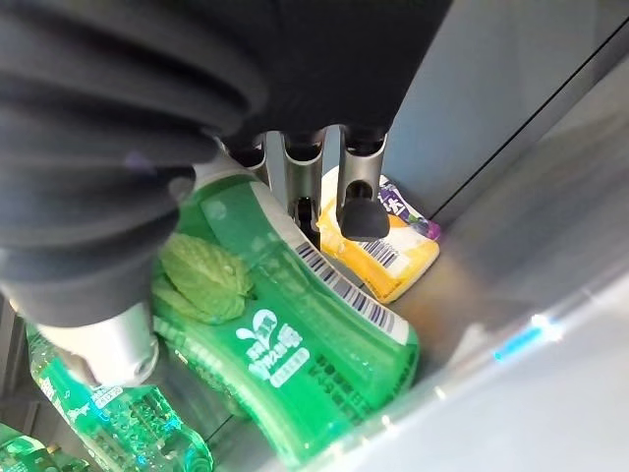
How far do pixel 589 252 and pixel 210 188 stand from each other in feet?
0.34

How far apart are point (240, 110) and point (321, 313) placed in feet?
0.17

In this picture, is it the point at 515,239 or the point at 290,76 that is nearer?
the point at 290,76

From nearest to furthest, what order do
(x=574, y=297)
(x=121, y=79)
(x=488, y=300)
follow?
1. (x=121, y=79)
2. (x=574, y=297)
3. (x=488, y=300)

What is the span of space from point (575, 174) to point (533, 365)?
9.1 cm

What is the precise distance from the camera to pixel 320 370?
76mm

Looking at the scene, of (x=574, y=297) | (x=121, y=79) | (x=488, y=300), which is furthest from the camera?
(x=488, y=300)

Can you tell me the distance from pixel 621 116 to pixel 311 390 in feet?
0.56

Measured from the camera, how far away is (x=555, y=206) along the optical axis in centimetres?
11.6

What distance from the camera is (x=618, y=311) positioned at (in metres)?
0.07

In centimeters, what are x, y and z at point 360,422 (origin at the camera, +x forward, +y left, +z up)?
(7.4, -1.4, -4.1)

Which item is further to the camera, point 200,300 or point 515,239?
point 515,239

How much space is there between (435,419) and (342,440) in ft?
0.08

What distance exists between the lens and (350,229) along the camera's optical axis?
130 millimetres

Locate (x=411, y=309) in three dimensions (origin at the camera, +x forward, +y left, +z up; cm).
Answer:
(16.4, -5.9, -3.1)

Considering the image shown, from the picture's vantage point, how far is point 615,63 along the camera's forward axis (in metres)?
0.19

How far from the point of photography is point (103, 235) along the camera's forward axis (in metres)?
0.06

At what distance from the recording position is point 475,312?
106mm

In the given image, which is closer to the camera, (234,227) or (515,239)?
(234,227)

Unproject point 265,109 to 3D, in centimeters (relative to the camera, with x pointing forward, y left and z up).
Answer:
(7.8, 0.8, 3.5)

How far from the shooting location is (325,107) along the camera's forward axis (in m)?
0.08

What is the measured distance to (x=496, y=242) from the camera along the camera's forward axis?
0.14 metres

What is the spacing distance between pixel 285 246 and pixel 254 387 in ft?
0.12
